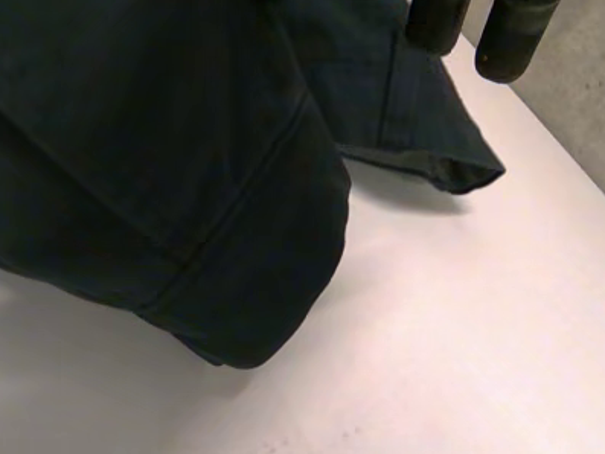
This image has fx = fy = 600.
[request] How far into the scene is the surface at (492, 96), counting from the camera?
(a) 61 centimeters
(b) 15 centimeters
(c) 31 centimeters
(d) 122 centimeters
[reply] (a)
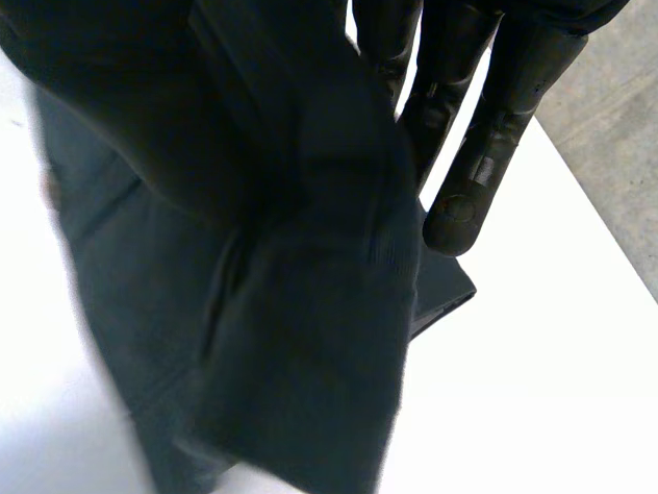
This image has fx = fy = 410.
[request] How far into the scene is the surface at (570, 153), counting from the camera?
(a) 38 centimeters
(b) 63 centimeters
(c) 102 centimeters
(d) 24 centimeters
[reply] (b)
